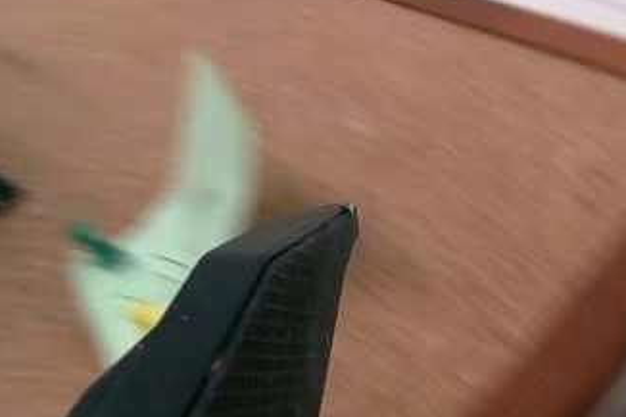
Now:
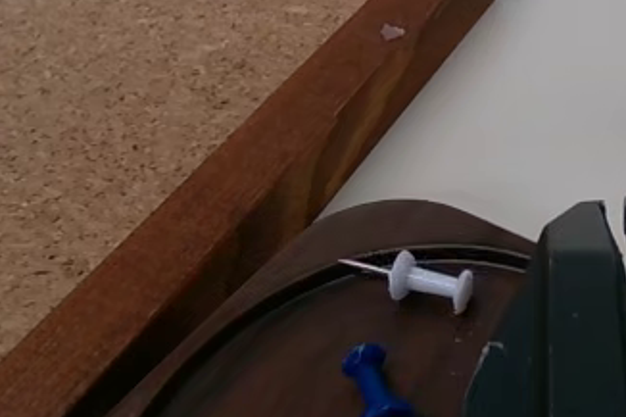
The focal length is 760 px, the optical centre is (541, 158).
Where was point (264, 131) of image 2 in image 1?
out of view
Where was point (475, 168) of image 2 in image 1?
out of view
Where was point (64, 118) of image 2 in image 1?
[470, 202]
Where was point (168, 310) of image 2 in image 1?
[589, 391]
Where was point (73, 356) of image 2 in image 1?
[527, 416]
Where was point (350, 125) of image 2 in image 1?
out of view
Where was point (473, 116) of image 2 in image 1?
out of view
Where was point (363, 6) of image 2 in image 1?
out of view
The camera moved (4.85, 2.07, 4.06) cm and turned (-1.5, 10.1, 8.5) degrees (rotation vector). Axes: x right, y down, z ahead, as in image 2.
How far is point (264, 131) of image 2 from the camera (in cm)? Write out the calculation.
Same point in image 1: out of view, so can't triangulate
Depth ≈ 14.9 cm
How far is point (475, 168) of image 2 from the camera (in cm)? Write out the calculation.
Same point in image 1: out of view, so can't triangulate
Depth ≈ 15.6 cm
